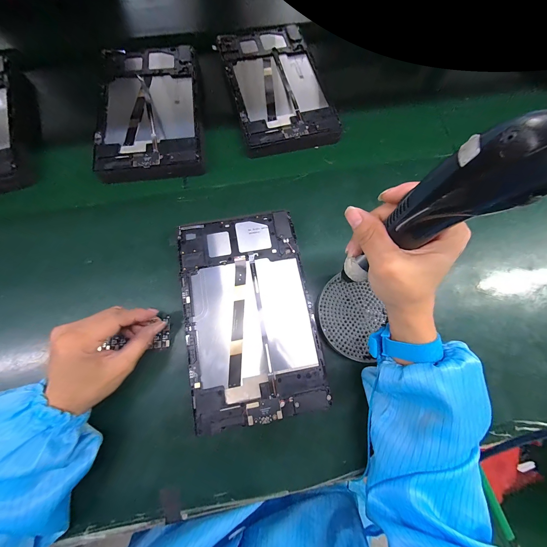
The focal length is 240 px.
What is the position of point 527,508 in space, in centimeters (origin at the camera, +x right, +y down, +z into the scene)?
(55.2, 50.9, 51.2)

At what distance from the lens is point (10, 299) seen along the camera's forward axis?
438 mm

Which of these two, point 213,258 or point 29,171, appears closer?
point 213,258

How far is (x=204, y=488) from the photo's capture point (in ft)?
0.833

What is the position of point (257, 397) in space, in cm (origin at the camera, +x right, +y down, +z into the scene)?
(-1.7, 13.5, 25.6)

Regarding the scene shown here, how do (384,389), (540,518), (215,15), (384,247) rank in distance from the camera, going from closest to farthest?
(384,247) < (384,389) < (540,518) < (215,15)

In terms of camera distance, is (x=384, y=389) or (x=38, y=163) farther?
(x=38, y=163)

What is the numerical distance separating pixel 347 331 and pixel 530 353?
235mm

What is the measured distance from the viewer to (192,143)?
13.32 inches

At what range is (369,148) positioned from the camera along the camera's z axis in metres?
0.366

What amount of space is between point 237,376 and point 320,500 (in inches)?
7.61

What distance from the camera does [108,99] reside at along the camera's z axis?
13.85 inches

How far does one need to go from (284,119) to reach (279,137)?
0.110 feet

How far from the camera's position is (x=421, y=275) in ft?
0.602

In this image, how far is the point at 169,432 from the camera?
0.269 m

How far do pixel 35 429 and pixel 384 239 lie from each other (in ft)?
1.079

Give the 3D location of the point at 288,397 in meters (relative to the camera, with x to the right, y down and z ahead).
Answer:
(0.017, 0.135, 0.258)

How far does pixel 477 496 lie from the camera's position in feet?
0.664

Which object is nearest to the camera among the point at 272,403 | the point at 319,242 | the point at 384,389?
the point at 384,389

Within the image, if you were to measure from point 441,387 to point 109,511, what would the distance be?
0.343 metres

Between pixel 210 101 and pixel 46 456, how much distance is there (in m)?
0.504

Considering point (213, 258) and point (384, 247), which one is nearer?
point (384, 247)

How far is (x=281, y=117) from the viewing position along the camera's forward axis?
35.8 cm
